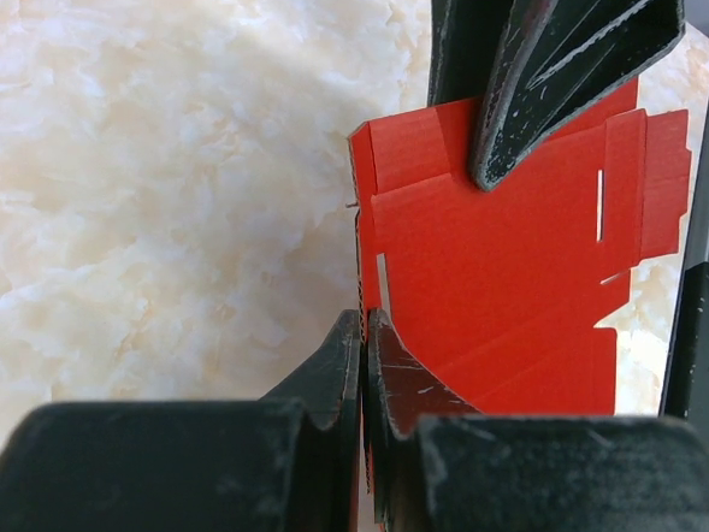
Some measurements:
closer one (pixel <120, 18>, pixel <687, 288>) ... pixel <120, 18>
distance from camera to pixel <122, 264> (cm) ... 23.8
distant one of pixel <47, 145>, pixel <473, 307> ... pixel <47, 145>
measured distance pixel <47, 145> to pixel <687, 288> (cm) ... 44.8
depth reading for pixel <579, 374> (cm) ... 22.9
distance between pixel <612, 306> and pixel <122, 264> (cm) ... 24.5
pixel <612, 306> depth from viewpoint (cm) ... 22.8
